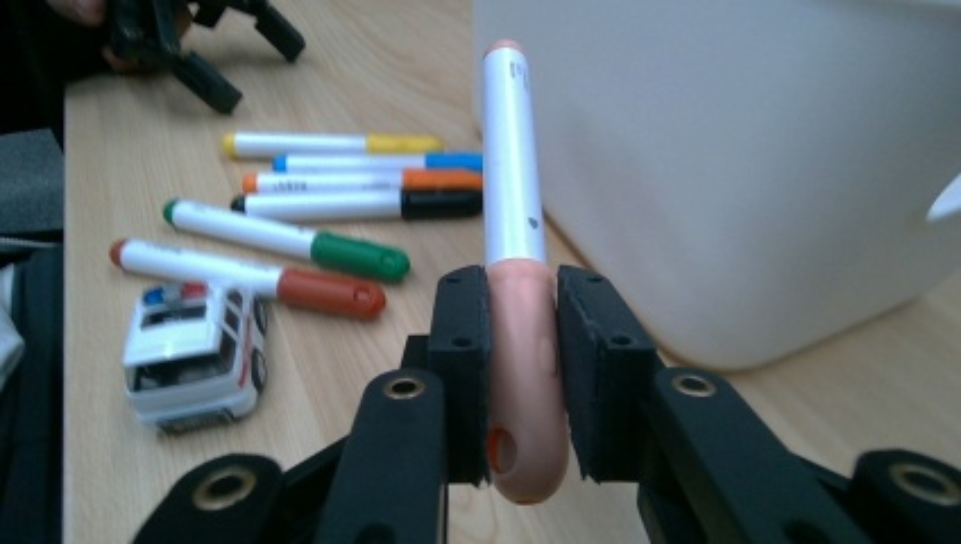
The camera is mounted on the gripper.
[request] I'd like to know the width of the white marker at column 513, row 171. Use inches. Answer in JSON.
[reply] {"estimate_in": 0.5}
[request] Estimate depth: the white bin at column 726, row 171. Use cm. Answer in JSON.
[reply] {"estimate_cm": 15.0}
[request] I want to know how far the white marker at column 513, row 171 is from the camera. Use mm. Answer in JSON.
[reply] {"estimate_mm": 132}
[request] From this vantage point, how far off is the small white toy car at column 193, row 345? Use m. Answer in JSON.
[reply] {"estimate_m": 0.163}
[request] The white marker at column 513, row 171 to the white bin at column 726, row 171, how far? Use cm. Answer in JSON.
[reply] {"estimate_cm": 6.9}
